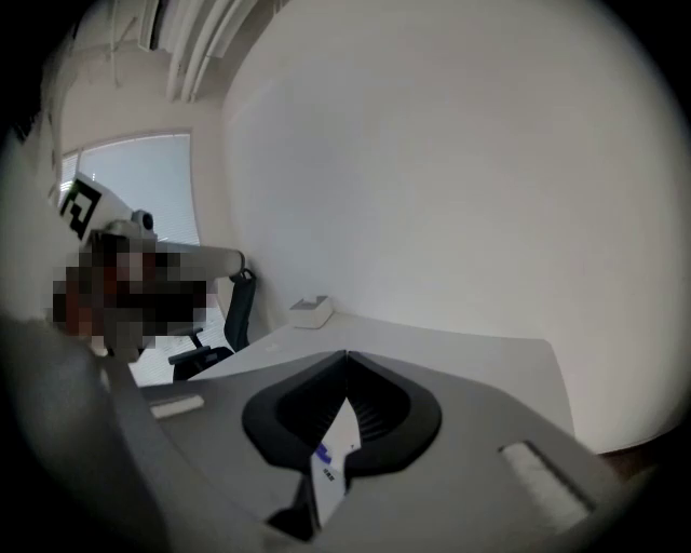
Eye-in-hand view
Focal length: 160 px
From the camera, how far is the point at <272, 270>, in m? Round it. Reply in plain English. The z-distance from the camera to the point at <272, 270> is 0.82 m.
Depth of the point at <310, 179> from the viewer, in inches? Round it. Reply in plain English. The estimated depth of the point at <310, 179> from the camera is 19 in.
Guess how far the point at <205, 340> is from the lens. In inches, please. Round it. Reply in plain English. The point at <205, 340> lies at roughly 43 in from the camera.
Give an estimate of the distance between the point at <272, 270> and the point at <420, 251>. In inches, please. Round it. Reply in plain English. Straight-line distance, the point at <272, 270> to the point at <420, 251>: 29 in.
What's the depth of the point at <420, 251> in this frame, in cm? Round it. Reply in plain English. In this image, the depth of the point at <420, 251> is roughly 35 cm.
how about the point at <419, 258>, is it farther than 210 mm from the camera Yes
